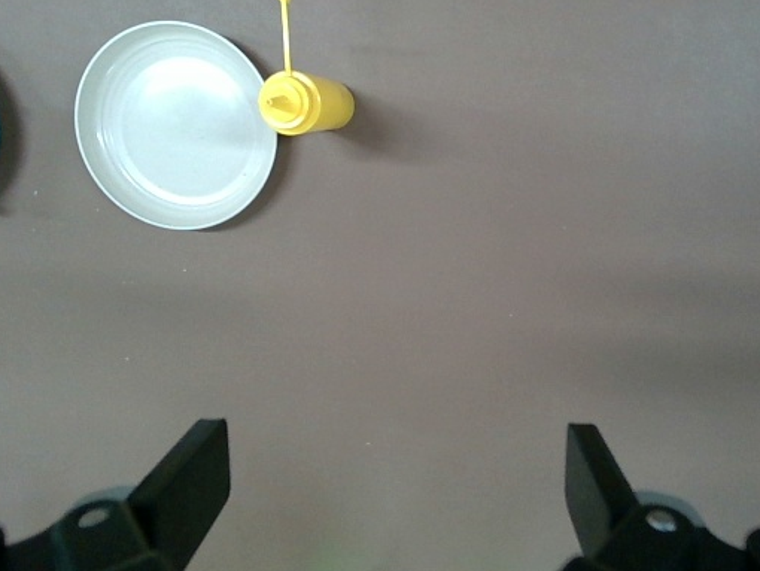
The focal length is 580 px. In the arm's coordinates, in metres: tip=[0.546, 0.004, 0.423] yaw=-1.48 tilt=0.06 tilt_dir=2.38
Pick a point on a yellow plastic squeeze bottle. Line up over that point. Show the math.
Yellow plastic squeeze bottle: at (298, 103)
Spot straight below the gripper: (443, 221)
Offset right in the picture ≈ -0.100 m
Offset up in the picture ≈ 0.108 m
Picture right, in the arm's axes = (cos(yaw), sin(yaw)) = (cos(-1.48), sin(-1.48)) = (0.091, -0.996)
Picture up, in the arm's axes = (-sin(yaw), cos(yaw)) = (0.996, 0.091)
Move = offset right × picture right + offset up × picture up = -0.100 × (0.091, -0.996) + 0.108 × (0.996, 0.091) = (0.098, 0.109) m
Target = tip + move = (0.546, 0.004) + (0.098, 0.109) = (0.644, 0.113) m
Distance to move = √(0.098² + 0.109²) = 0.147 m
Lined up before the move (within 0.02 m)? 0.147 ≥ 0.02, so no
